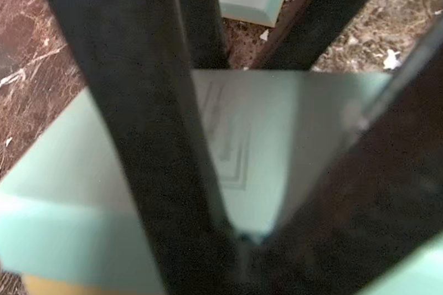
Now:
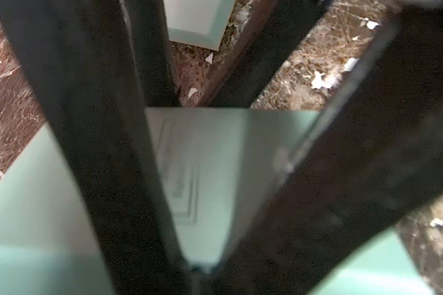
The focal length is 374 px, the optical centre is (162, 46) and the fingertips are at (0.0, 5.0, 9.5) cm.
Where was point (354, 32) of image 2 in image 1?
[437, 6]
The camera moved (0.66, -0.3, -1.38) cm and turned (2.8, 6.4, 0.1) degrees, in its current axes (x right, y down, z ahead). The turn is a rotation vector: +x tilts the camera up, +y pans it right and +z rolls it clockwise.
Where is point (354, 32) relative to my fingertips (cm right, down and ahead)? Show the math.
Match in image 1: (437, 6)
Lens distortion: small
Corrected for the turn = (437, 6) rotated by (-2.8, -6.4, -0.1) degrees = (376, 26)
Shift in x = 376 − 354 = 22 px
Pixels from centre = 376 − 162 = 214 px
Depth = (focal length × move right − pixels from centre × move ahead) / shift = (374 × 0.66 − 214 × (-1.38)) / 22 = (246.84 − (-295.32)) / 22 = 542.16 / 22 = 24.6 cm
Right of the camera = (x − centre x) × depth / focal length = (354 − 162) × 24.6 / 374 = 12.6 cm
Down from the camera = (y − centre y) × depth / focal length = (32 − 46) × 24.6 / 374 = -0.9 cm
From the fingertips = (right, down, depth) − fingertips = (12.6, -0.9, 24.6) − (0.0, 5.0, 9.5) = (12.6, -5.9, 15.1) cm
Between the fingers? no
